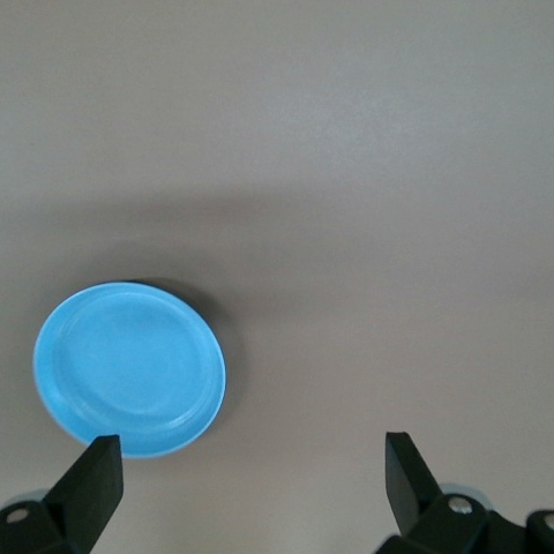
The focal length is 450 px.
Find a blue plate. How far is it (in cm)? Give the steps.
Pixel: (130, 362)
Edges: (38, 337), (222, 400)
Size in the image = √((222 - 38)² + (400 - 337)²) = 194 px
True size ≈ 19.9 cm
Distance = focal length · true size / size in the image = 450 · 19.9 / 194 = 46.2 cm
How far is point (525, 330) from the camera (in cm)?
47.0
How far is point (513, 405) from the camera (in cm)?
49.3
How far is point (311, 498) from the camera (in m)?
0.525
